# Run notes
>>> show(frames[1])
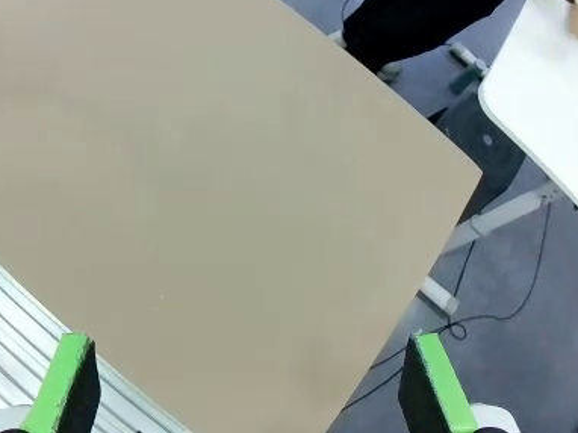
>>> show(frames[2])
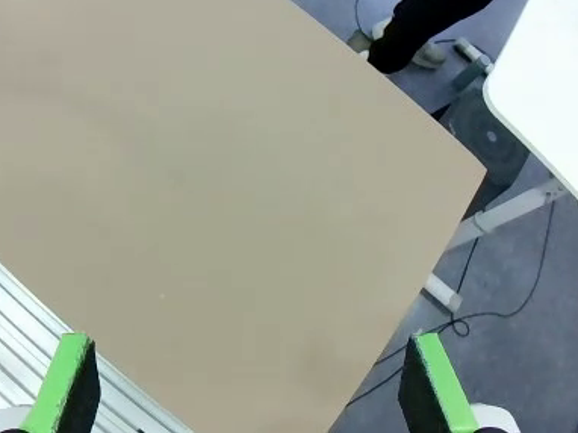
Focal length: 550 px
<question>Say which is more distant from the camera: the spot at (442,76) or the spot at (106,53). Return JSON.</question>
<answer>{"answer": "spot at (442,76)"}</answer>
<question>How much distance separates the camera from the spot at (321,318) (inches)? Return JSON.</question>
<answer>{"answer_in": 27.9}</answer>
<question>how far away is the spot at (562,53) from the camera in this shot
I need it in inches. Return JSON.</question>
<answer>{"answer_in": 41.7}</answer>
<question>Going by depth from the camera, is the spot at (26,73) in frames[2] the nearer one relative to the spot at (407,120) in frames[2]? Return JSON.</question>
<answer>{"answer": true}</answer>
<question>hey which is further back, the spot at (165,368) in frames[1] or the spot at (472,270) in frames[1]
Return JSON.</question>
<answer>{"answer": "spot at (472,270) in frames[1]"}</answer>
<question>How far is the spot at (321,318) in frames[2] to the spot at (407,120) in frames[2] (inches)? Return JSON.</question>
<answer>{"answer_in": 13.7}</answer>
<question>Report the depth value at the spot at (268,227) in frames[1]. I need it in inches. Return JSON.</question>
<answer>{"answer_in": 28.7}</answer>
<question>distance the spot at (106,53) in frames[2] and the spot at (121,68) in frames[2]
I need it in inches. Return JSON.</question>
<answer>{"answer_in": 1.3}</answer>
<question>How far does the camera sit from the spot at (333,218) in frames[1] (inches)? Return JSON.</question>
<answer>{"answer_in": 30.2}</answer>
